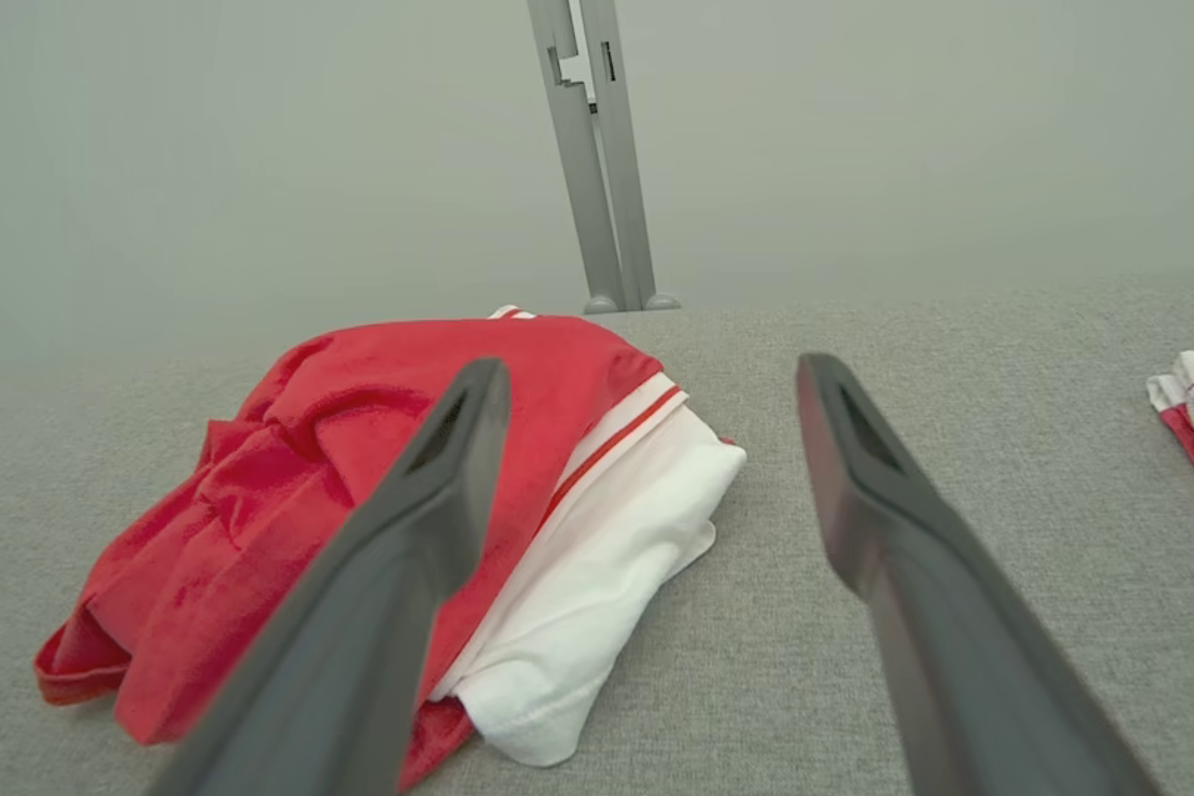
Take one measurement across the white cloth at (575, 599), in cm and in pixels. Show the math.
Real size ≈ 13.9 cm
Endpoints: (484, 736), (697, 416)
Size in pixels = sqrt((697 - 484)^2 + (736 - 416)^2) = 384 px
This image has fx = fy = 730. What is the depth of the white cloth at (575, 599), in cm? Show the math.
Depth = focal length * real size / size in pixels = 730 * 13.9 / 384 = 26.4 cm
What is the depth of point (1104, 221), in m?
0.680
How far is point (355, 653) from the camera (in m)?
0.065
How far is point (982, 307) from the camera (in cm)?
41.4
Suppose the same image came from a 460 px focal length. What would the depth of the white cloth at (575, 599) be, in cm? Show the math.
Depth = focal length * real size / size in pixels = 460 * 13.9 / 384 = 16.7 cm
